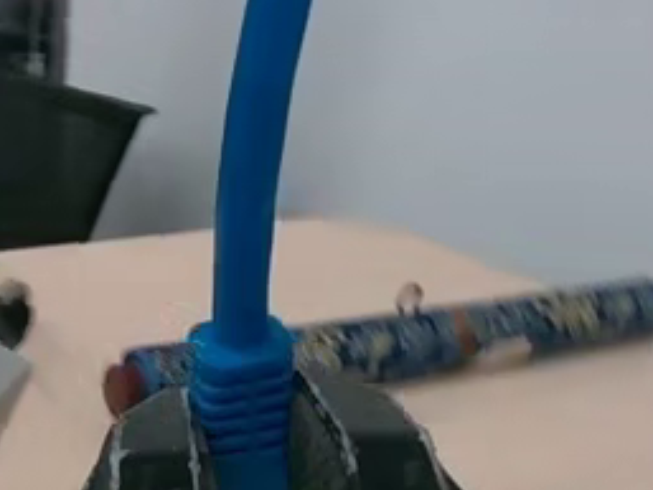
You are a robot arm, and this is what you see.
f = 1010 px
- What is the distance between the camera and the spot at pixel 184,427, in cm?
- 8.2 cm, roughly.
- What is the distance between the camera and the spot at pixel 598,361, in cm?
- 62.0 cm, roughly.
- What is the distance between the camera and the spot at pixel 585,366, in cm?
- 61.3 cm, roughly.
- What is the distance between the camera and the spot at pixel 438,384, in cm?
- 55.4 cm, roughly.
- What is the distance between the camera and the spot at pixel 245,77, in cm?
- 8.5 cm, roughly.
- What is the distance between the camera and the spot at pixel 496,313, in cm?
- 57.8 cm, roughly.
